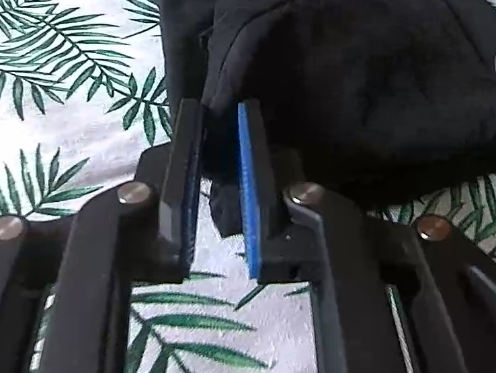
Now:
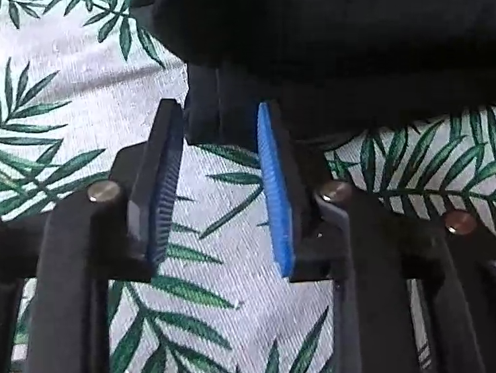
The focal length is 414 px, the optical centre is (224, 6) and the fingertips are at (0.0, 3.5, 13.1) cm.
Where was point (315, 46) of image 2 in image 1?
[336, 140]
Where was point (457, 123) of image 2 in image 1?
[457, 192]
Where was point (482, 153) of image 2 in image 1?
[480, 216]
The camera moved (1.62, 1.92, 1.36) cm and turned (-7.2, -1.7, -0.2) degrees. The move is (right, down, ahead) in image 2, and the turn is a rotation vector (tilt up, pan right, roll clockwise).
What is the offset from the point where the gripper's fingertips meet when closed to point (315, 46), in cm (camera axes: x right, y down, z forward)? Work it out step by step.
Match in image 1: (336, 140)
Lens distortion: too large to triangulate
Estimated depth ≈ 15.1 cm
Right of the camera = (x − centre x) × depth ÷ focal length = (315 − 224) × 15.1 ÷ 414 = 3.3 cm
Down from the camera = (y − centre y) × depth ÷ focal length = (46 − 6) × 15.1 ÷ 414 = 1.5 cm
From the fingertips = (right, down, depth) − fingertips = (3.3, 1.5, 15.1) − (0.0, 3.5, 13.1) = (3.3, -2.0, 2.0) cm
Between the fingers? no
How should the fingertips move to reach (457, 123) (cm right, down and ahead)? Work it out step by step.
Match in image 1: (457, 192)
Lens distortion: too large to triangulate
Estimated depth ≈ 17.6 cm
Right of the camera ≈ 11.6 cm
Down from the camera ≈ 5.8 cm
From the fingertips = (right, down, depth) − fingertips = (11.6, 5.8, 17.6) − (0.0, 3.5, 13.1) = (11.6, 2.3, 4.5) cm
Between the fingers? no
